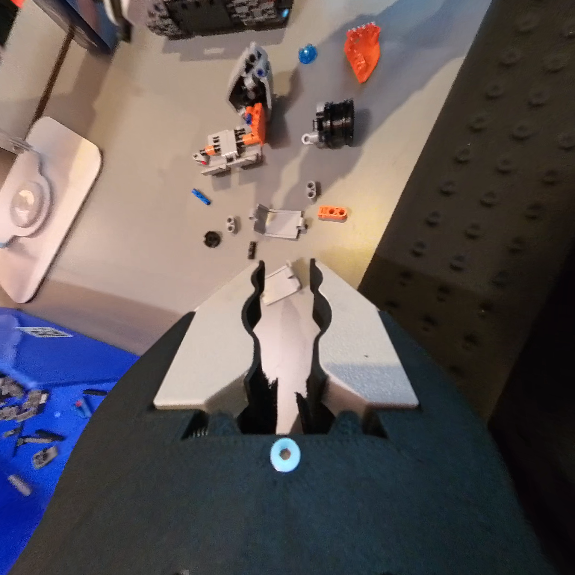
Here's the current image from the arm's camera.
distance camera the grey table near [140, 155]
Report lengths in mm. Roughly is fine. 276 mm.
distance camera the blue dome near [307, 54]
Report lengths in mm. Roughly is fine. 214 mm.
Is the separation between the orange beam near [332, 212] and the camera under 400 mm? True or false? True.
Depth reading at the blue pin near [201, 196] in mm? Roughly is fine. 237 mm.
